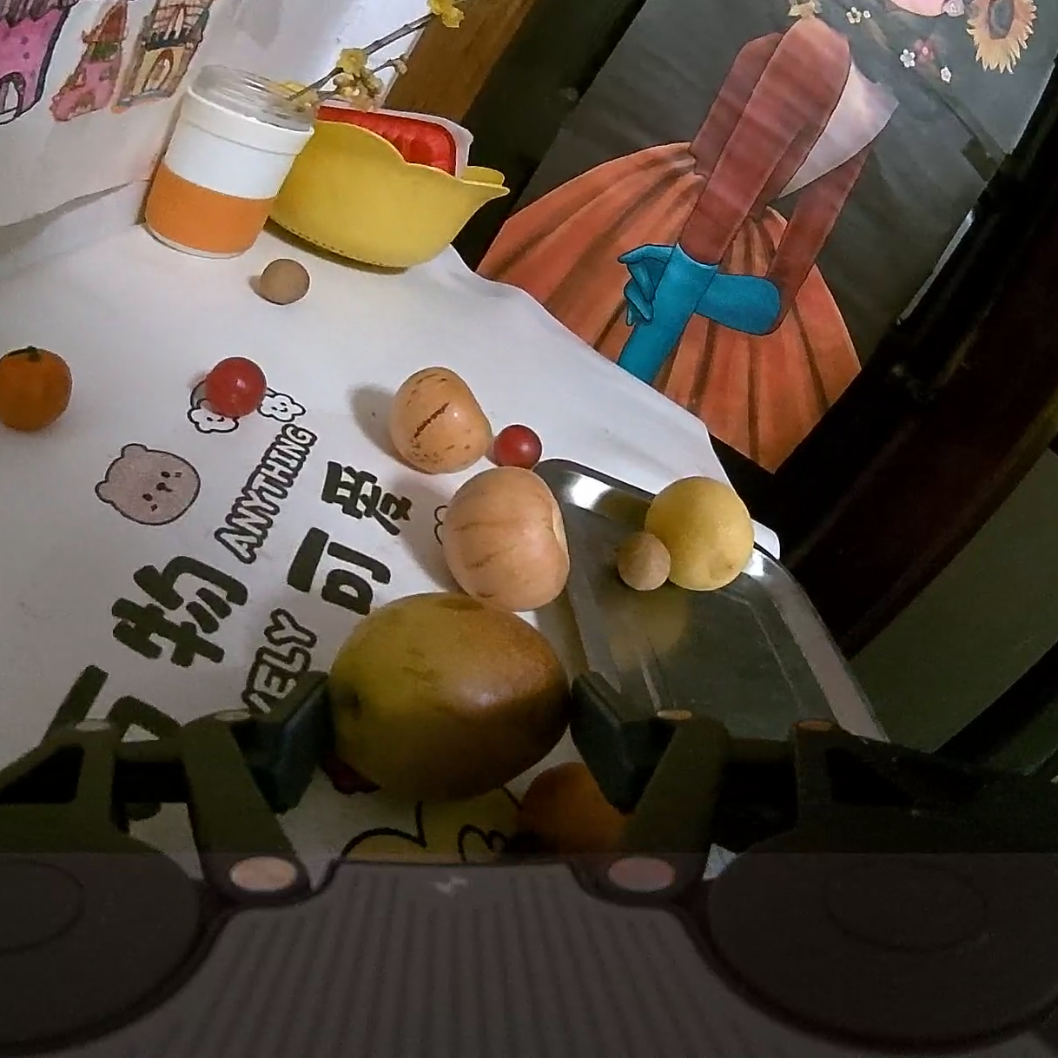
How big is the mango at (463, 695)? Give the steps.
Actual size ≈ 5.6 cm
Opposite edges: (331, 709), (568, 684)
Size in the image = √((568 − 331)² + (709 − 684)²) = 238 px
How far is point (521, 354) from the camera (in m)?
0.478
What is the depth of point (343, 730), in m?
0.143
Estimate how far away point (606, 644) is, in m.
0.249
